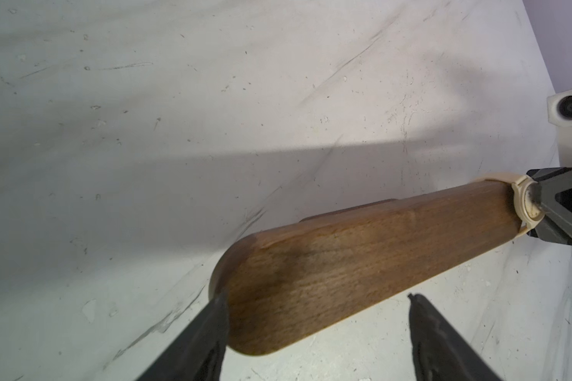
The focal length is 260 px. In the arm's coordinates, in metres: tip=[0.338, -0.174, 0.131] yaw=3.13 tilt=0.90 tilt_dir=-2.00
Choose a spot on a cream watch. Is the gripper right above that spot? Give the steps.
Cream watch: at (526, 203)
Going straight down, the gripper lands at: (294, 298)
Offset right in the picture: about 0.191 m
Offset up in the picture: about 0.054 m
Picture right, in the arm's axes = (cos(yaw), sin(yaw)) = (cos(3.13), sin(3.13)) = (-1.000, 0.012)
Picture up, in the arm's axes = (-sin(yaw), cos(yaw)) = (-0.012, -1.000)
Move = offset right * picture right + offset up * picture up = 0.191 * (-1.000, 0.012) + 0.054 * (-0.012, -1.000) = (-0.192, -0.052) m
Target = tip + move = (0.338, -0.174) + (-0.192, -0.052) = (0.146, -0.226) m
Length of the move = sqrt((-0.192)^2 + (-0.052)^2) = 0.199 m
Lined up (within 0.02 m)? 0.199 >= 0.02, so no
